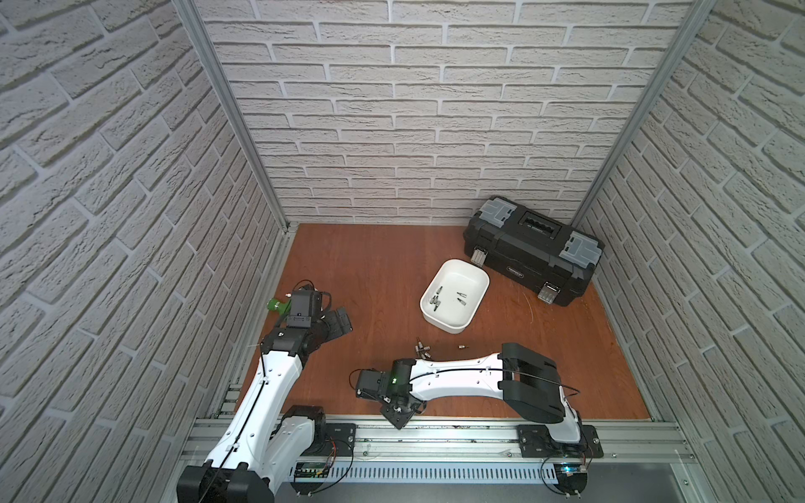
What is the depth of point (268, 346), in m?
0.54
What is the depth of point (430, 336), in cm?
92.8
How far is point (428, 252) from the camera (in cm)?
114.2
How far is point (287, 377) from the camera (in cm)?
50.8
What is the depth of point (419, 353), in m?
0.89
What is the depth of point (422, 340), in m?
0.93
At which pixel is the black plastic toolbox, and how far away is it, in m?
(505, 236), 0.961 m
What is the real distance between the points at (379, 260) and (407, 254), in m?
0.11
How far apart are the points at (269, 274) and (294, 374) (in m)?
0.70
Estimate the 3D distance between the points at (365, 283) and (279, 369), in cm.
55.5
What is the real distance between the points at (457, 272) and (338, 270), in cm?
42.4
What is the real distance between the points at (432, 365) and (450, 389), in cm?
5.8
